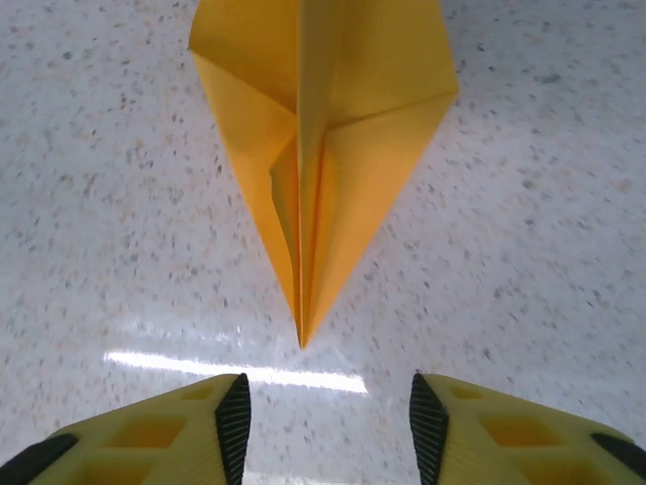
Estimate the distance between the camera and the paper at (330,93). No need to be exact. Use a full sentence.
From where the picture was taken, the paper at (330,93) is about 15 cm away.
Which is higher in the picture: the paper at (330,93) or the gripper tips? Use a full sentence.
In the picture, the paper at (330,93) appears higher than the gripper tips.
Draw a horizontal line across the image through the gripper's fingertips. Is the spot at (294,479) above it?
No.
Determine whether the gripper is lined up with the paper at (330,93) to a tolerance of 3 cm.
no
